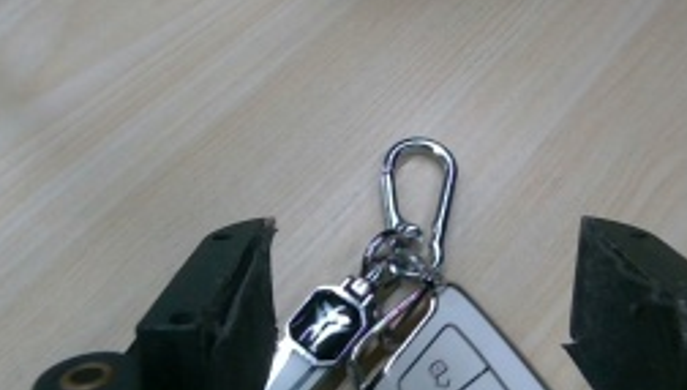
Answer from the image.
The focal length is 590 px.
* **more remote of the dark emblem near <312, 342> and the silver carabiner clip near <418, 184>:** the silver carabiner clip
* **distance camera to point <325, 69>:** 20 cm
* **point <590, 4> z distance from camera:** 21 cm
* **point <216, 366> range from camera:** 7 cm
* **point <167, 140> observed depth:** 18 cm
